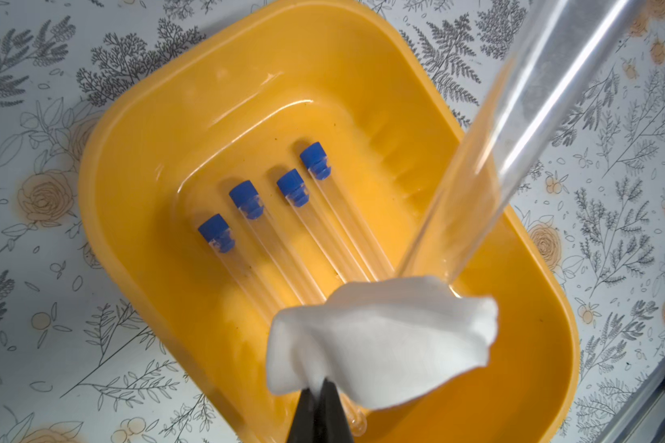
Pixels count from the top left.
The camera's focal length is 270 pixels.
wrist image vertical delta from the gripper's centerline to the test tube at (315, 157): 54 millimeters up.
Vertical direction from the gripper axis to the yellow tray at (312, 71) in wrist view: Up.
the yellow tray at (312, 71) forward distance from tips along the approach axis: 126 millimeters.
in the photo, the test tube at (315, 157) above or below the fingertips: Above.
